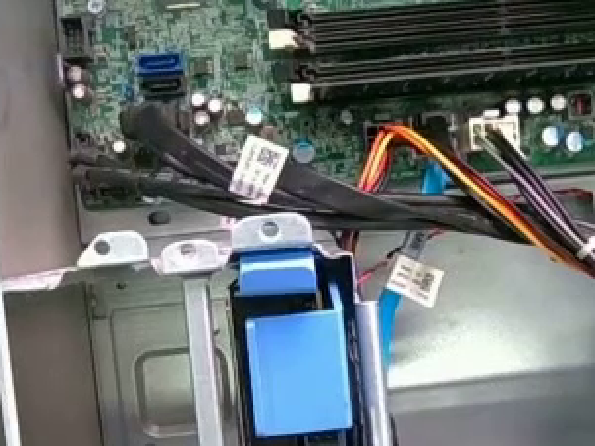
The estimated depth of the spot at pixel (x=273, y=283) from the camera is 164 mm.
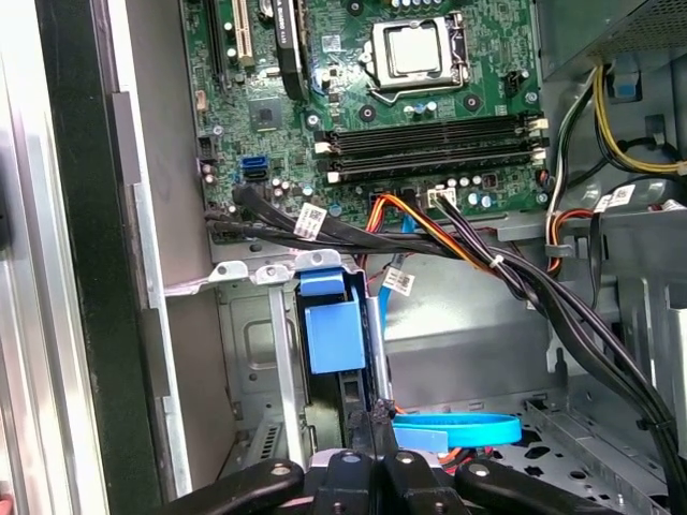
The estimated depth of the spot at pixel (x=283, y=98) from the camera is 296 mm.
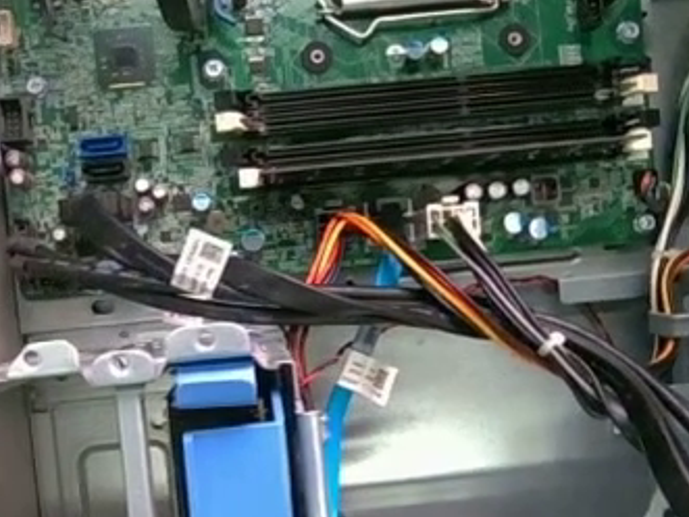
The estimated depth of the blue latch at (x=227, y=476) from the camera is 167 mm.
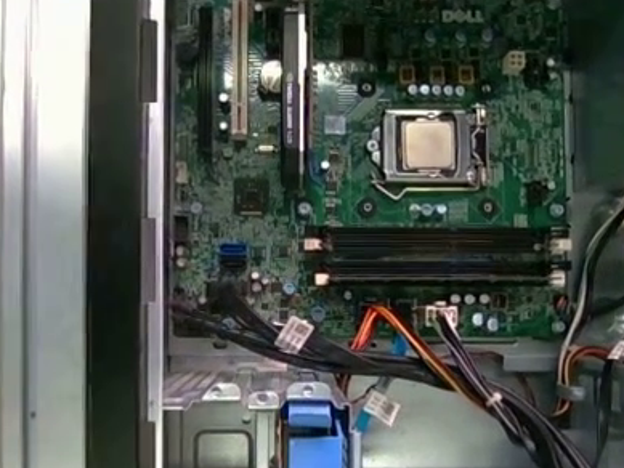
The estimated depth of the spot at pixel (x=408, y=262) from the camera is 385 mm.
